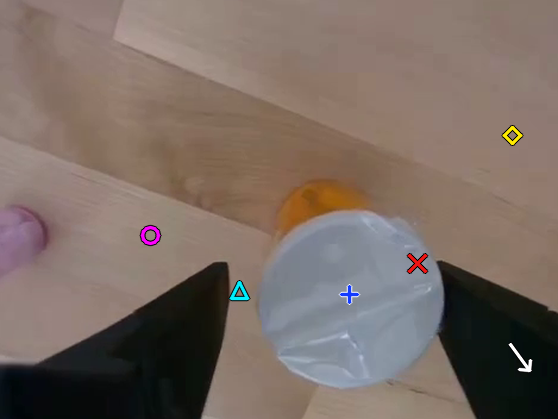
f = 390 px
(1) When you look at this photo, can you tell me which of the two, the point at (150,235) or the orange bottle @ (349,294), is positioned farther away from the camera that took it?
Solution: The point at (150,235).
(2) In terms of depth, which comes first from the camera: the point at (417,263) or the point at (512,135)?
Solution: The point at (417,263).
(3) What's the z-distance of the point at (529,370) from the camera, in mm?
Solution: About 65 mm.
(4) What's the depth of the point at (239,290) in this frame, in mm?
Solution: About 162 mm.
